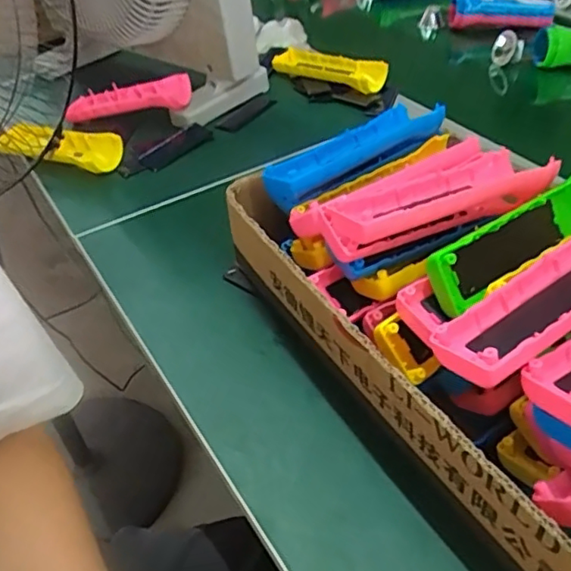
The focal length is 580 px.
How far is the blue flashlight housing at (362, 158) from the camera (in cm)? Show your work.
Opposite edges: (267, 194), (444, 106)
True size ~ 15.5 cm
Size in the image = sqrt((444 - 267)**2 + (194 - 106)**2) = 198 px
Distance = focal length * true size / size in the image = 580 * 15.5 / 198 = 45.4 cm
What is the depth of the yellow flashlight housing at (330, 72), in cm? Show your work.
Opposite edges: (271, 61), (387, 79)
True size ~ 15.0 cm
Size in the image = sqrt((387 - 271)**2 + (79 - 61)**2) = 117 px
Distance = focal length * true size / size in the image = 580 * 15.0 / 117 = 74.4 cm
